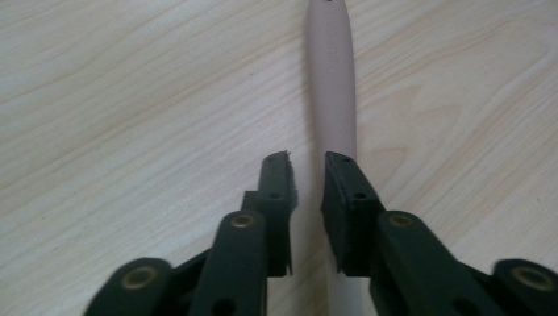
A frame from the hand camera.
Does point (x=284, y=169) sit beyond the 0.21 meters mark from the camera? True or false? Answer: false
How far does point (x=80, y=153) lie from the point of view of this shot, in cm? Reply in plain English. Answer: Point (x=80, y=153) lies at roughly 12.7 centimeters from the camera.
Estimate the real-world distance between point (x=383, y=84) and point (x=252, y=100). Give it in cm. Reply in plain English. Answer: Going straight from point (x=383, y=84) to point (x=252, y=100) covers 7.0 centimeters.
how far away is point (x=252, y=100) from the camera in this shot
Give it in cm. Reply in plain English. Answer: Looking through the camera, point (x=252, y=100) is about 14.1 centimeters away.
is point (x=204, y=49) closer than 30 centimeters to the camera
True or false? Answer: true
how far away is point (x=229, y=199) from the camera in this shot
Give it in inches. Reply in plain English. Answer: Point (x=229, y=199) lies at roughly 5.0 inches from the camera.
